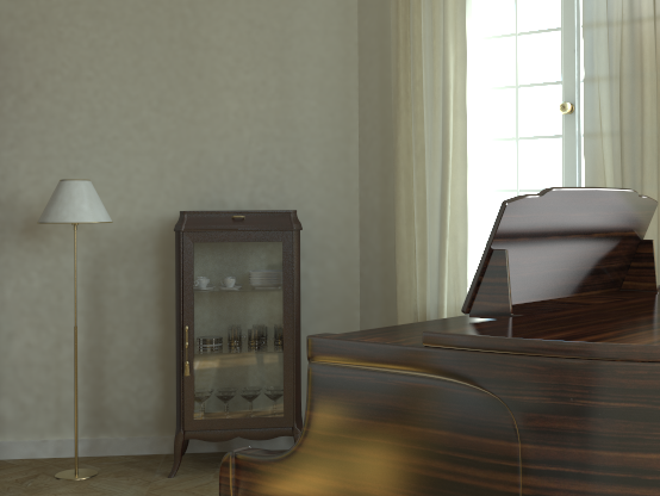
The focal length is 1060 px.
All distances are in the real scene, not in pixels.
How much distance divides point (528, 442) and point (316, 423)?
1.52 feet

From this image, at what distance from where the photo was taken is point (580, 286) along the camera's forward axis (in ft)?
8.50

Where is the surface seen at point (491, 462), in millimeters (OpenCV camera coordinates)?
(264, 349, 1727)

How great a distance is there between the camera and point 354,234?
6193mm

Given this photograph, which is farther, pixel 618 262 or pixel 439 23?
pixel 439 23

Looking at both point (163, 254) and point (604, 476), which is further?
point (163, 254)

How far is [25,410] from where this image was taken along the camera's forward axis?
6170 mm

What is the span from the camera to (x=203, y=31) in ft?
20.1

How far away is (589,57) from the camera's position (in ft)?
16.1

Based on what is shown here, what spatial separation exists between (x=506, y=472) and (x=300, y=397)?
159 inches

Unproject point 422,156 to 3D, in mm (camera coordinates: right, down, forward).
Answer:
(499, -492, 5676)

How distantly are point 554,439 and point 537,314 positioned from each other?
440 millimetres

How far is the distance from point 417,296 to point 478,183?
783mm

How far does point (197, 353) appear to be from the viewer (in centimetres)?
563

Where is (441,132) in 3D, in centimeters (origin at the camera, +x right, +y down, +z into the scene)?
(58, -60, 550)

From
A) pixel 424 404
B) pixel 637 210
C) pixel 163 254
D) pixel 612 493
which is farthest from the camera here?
pixel 163 254

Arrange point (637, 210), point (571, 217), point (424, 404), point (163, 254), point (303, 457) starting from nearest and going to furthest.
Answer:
1. point (424, 404)
2. point (303, 457)
3. point (571, 217)
4. point (637, 210)
5. point (163, 254)

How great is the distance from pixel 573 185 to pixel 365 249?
131cm

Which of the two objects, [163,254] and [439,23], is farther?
[163,254]

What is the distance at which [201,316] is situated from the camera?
5630 mm

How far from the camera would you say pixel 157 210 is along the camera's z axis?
20.2ft

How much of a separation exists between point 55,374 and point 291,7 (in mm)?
2485

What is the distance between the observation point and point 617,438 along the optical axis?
1609 mm
